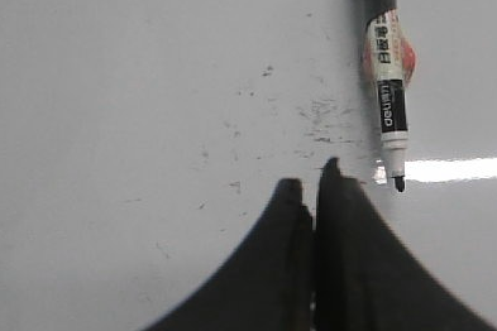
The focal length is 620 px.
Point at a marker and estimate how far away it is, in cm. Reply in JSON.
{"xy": [388, 57], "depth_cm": 32.9}
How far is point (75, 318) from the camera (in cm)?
32.9
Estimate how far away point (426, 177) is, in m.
0.34
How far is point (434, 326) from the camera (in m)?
0.07
